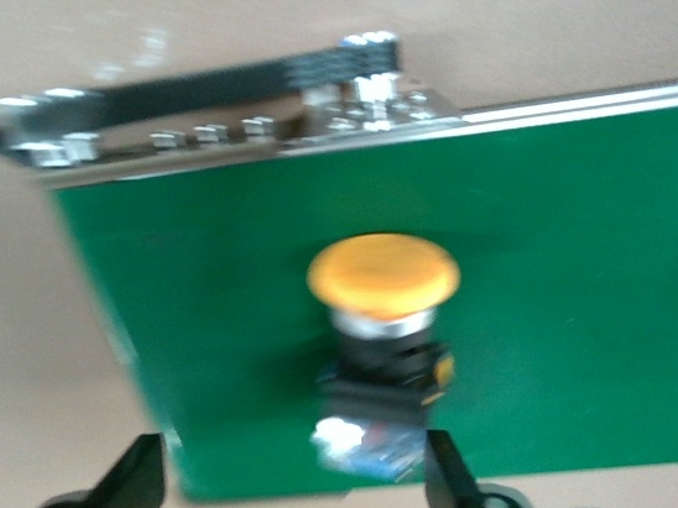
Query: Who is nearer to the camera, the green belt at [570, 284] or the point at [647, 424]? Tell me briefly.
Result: The green belt at [570, 284], by the look of it.
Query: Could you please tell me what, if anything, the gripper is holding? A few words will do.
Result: Nothing, as far as can be seen.
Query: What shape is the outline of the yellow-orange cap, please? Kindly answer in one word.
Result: Round
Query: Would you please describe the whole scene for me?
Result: A slightly blurry view looks down on a flat green surface with a metal rail along one edge, set against a beige background. An object with a yellow-orange cap, a silver collar and a black body lies on the green surface, and a dark bar with shiny metal fittings is attached near the rail. The dark tips of a gripper show at the bottom of the photo.
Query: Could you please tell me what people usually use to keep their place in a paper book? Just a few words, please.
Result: A bookmark
